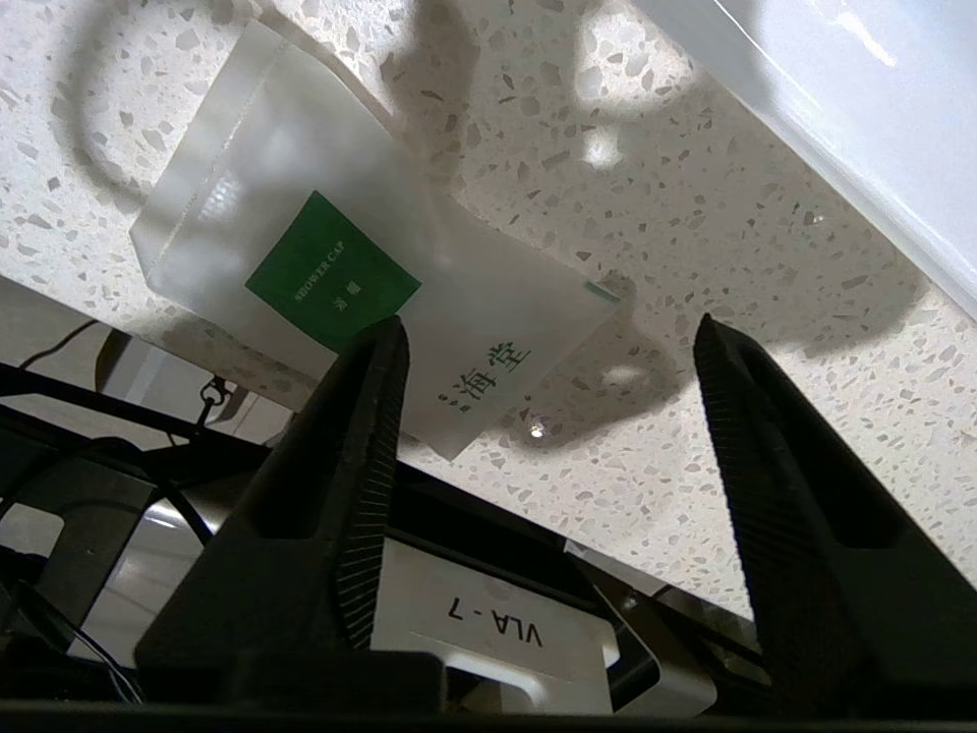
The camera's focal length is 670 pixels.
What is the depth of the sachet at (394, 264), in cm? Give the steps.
Actual span: about 9.3 cm
Edges: (183, 138), (556, 361)
Span in pixels = sqrt((556 - 183)^2 + (361 - 138)^2) = 435 px
Distance = focal length * actual span / span in pixels = 670 * 9.3 / 435 = 14.3 cm
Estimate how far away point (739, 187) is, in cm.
15.3
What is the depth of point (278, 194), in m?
0.135
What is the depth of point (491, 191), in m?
0.151
